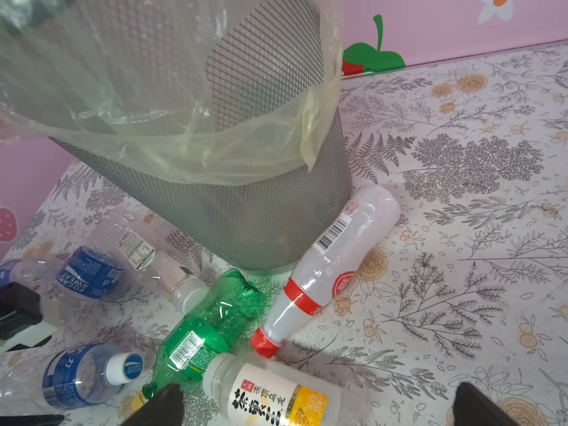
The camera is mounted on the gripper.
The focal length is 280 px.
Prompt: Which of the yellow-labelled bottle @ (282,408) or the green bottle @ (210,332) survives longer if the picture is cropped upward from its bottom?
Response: the green bottle

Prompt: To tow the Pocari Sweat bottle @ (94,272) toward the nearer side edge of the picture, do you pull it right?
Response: no

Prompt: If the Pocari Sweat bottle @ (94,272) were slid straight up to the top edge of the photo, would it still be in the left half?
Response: yes

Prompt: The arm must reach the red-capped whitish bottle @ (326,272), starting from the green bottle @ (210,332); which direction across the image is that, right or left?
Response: right

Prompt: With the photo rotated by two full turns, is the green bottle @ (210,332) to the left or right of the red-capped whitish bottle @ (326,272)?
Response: left

